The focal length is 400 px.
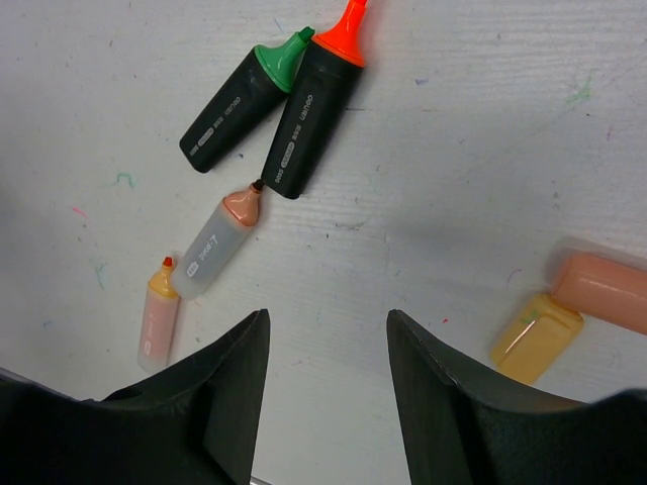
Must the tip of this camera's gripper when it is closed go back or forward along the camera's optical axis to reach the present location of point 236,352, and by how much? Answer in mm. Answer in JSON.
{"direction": "back", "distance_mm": 51}

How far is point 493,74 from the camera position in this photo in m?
0.160

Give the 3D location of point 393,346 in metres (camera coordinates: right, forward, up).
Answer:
(0.021, 0.132, -0.032)

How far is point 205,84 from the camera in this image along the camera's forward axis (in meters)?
0.216

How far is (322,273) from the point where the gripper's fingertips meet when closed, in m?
0.075

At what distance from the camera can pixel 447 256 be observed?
0.192 meters

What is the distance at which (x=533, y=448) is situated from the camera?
0.046 metres

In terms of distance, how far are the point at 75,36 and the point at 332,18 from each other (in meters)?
0.173

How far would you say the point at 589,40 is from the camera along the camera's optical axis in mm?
145

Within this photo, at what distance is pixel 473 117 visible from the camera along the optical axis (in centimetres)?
16.8

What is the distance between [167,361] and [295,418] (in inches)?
4.47

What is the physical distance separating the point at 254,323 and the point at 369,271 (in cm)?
10.1

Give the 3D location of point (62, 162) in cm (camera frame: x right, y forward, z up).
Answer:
(-19.5, 28.4, 6.3)

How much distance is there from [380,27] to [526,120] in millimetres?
74

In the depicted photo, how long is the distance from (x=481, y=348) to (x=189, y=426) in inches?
6.59

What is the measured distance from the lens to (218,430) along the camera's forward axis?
82 mm

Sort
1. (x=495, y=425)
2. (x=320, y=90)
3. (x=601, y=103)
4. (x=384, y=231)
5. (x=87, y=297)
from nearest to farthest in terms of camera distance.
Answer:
(x=495, y=425), (x=601, y=103), (x=320, y=90), (x=384, y=231), (x=87, y=297)

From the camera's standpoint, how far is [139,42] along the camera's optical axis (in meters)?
0.225

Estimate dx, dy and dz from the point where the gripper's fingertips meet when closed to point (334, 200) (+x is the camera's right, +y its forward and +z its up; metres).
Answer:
(0.003, 0.057, 0.043)

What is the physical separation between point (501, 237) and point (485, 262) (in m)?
0.014

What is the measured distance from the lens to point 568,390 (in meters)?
0.188

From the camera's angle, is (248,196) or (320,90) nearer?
(320,90)

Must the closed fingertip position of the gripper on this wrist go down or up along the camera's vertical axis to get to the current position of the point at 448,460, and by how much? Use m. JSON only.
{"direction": "down", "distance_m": 0.019}

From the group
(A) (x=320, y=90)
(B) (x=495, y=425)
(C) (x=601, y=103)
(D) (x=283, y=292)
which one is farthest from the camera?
(D) (x=283, y=292)

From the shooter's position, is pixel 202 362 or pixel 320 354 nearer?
pixel 202 362

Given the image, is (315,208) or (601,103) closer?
(601,103)

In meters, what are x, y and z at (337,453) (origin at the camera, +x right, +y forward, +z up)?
(0.004, 0.265, -0.137)
